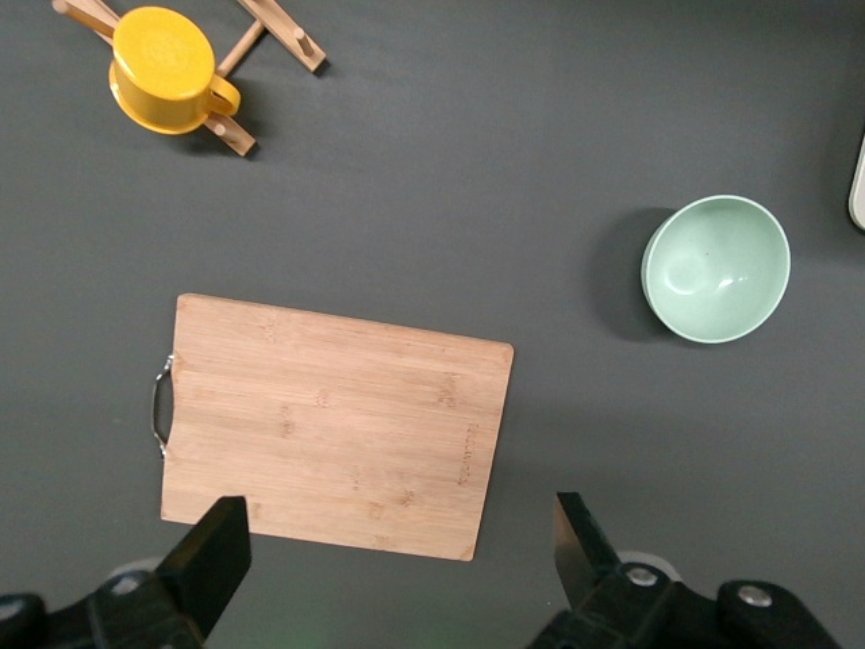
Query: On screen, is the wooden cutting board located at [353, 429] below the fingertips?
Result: Nope.
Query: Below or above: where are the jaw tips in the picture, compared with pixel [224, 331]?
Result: The jaw tips appear below pixel [224, 331] in the picture.
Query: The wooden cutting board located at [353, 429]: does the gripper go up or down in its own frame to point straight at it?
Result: Move the gripper down.
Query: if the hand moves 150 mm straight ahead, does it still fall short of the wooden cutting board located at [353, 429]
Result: yep
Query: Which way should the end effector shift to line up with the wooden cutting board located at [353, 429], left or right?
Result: Pretty sure it's left.
